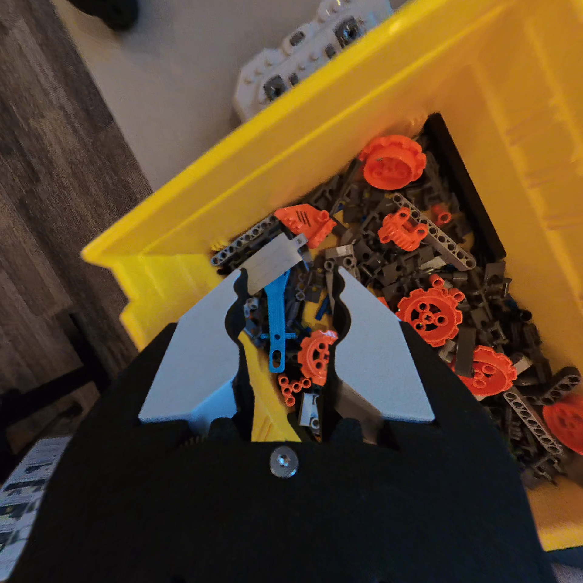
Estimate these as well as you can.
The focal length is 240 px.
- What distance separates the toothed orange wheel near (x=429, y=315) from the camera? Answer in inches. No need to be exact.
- Looks like 7 in.
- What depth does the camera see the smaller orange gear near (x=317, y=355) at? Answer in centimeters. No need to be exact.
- That's 18 cm.
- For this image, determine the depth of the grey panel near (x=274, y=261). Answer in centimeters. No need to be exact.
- 18 cm, roughly.
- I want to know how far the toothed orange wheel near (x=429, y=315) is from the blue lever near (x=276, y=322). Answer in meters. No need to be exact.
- Around 0.11 m, point to point.
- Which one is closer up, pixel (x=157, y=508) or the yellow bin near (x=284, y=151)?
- Pixel (x=157, y=508).
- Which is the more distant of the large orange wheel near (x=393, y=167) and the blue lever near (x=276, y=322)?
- The blue lever is further away.
